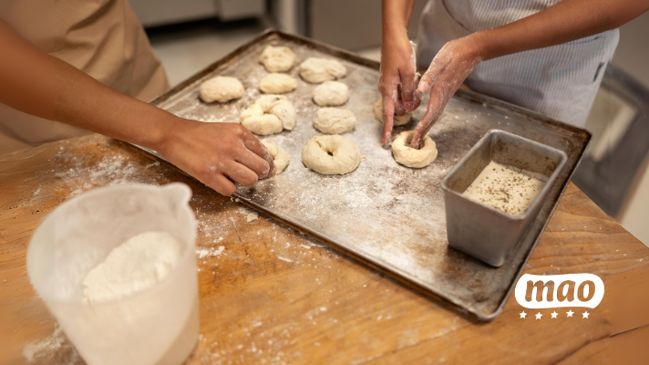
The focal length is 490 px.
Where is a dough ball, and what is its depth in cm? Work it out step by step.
Position in the image: (331, 155)
Opposite edges: (302, 153), (360, 157)
Size in the image = √((360 − 302)² + (157 − 153)²) = 58 px
Physical size ≈ 9.5 cm
Depth = focal length × physical size ÷ size in the image = 490 × 9.5 ÷ 58 = 80.3 cm
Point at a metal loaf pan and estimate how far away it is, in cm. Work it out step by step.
Position in the image: (486, 219)
Opposite edges: (464, 252), (526, 139)
Size in the image = √((526 − 464)² + (252 − 139)²) = 129 px
Physical size ≈ 16.7 cm
Depth = focal length × physical size ÷ size in the image = 490 × 16.7 ÷ 129 = 63.4 cm
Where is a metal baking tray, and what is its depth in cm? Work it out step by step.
Position in the image: (385, 187)
Opposite edges: (180, 85), (530, 245)
Size in the image = √((530 − 180)² + (245 − 85)²) = 385 px
Physical size ≈ 59.8 cm
Depth = focal length × physical size ÷ size in the image = 490 × 59.8 ÷ 385 = 76.1 cm
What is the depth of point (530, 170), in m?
0.70
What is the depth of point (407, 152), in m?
0.81
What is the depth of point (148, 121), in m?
0.73
